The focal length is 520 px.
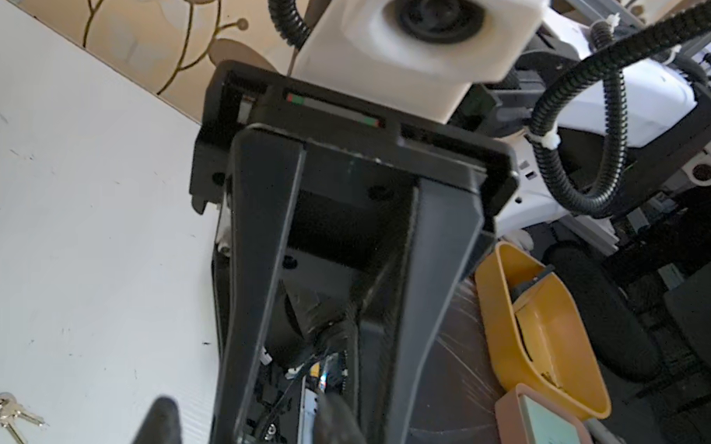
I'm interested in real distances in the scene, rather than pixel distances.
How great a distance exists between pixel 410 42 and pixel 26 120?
54.0cm

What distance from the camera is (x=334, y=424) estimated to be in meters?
0.090

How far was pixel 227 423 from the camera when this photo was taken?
4.93 inches

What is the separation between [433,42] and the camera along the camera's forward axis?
112mm

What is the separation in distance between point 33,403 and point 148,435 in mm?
393

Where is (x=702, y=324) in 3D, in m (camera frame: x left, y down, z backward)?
(-1.380, 0.355, -2.571)

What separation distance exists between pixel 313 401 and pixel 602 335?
100.7cm

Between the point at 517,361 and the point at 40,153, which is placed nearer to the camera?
the point at 40,153

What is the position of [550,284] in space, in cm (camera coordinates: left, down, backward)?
(-30.5, 8.5, -96.4)

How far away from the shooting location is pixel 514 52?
0.107 metres

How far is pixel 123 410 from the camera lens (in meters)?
0.439

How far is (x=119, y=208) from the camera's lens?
53.1cm

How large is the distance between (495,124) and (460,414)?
536 millimetres

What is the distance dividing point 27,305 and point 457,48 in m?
0.445

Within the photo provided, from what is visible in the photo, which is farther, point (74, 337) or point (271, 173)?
point (74, 337)

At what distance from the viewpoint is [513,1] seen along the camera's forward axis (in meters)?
0.094

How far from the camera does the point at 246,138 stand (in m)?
0.144

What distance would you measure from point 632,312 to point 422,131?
1386 millimetres

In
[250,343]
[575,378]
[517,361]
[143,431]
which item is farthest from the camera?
[575,378]

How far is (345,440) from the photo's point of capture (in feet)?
0.282

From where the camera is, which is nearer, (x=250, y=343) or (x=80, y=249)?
(x=250, y=343)

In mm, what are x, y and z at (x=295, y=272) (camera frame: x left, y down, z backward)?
(23, 16, -196)

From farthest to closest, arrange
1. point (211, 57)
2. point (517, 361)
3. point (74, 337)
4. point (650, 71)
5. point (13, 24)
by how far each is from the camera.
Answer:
point (517, 361)
point (211, 57)
point (13, 24)
point (74, 337)
point (650, 71)
